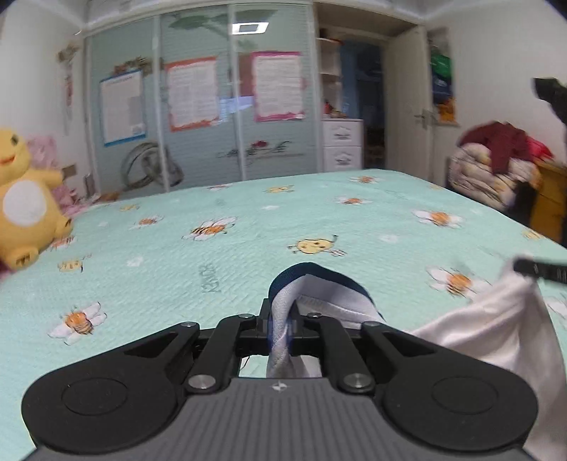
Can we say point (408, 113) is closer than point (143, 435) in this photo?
No

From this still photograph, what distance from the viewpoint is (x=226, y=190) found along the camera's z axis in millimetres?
1172

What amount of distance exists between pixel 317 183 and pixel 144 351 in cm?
117.1

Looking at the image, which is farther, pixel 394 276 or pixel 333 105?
pixel 333 105

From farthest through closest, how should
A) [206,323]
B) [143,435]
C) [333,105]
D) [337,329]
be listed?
1. [333,105]
2. [206,323]
3. [337,329]
4. [143,435]

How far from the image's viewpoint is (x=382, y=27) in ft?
6.643

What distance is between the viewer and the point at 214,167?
211.4cm

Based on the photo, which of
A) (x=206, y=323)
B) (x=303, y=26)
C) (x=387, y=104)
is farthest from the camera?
(x=387, y=104)

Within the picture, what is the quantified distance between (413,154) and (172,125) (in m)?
2.383

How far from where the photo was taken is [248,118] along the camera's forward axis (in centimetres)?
198.9

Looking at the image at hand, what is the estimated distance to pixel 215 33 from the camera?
1624 millimetres

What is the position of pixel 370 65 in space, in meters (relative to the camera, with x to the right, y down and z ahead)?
(1.433, -2.731, 3.268)

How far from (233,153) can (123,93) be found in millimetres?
1128

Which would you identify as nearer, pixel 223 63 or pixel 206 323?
pixel 206 323

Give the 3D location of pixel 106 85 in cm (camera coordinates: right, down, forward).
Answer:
(-146.7, -131.0, 157.9)

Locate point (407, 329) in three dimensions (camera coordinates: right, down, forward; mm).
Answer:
(203, 141, 363)

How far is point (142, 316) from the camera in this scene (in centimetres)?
41.8

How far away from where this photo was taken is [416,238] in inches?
25.45

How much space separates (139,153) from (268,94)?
1180mm

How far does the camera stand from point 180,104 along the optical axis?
183.4 cm

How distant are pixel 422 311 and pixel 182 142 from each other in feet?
6.930

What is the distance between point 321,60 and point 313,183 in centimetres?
181.8

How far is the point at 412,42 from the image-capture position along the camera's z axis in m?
1.897
